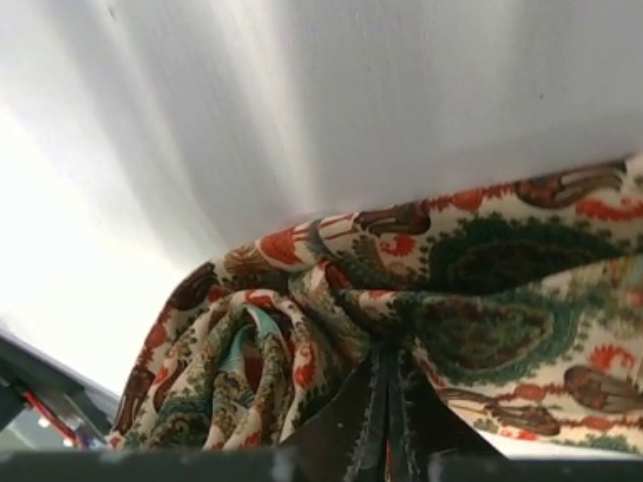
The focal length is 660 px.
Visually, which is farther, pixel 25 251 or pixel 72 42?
pixel 25 251

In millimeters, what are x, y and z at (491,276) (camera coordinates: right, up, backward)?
(30, -6, -116)

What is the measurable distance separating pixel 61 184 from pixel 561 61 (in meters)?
0.19

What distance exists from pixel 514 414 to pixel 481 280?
2.7 cm

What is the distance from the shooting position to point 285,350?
0.14 m

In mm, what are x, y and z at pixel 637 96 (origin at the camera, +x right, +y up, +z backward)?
(45, 21, -91)

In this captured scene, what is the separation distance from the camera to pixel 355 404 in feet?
0.33

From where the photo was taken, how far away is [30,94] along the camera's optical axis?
0.20m

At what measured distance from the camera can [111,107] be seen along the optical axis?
0.18 metres

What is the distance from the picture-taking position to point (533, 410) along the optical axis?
0.12 metres

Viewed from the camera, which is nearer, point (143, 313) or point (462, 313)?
point (462, 313)

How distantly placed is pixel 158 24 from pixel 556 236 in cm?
9.5

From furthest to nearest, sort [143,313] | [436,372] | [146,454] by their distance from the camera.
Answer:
[143,313] > [436,372] > [146,454]

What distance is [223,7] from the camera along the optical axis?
0.13 m

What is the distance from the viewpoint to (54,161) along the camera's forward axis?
0.23 meters

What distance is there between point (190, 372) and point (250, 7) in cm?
7.9

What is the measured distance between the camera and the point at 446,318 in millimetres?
121

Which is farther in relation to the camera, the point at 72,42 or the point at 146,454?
the point at 72,42

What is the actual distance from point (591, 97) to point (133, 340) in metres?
0.28

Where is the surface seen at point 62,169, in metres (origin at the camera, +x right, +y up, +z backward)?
(-0.086, 0.024, -0.228)

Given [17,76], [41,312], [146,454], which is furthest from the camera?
[41,312]

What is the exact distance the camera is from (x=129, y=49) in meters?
0.16
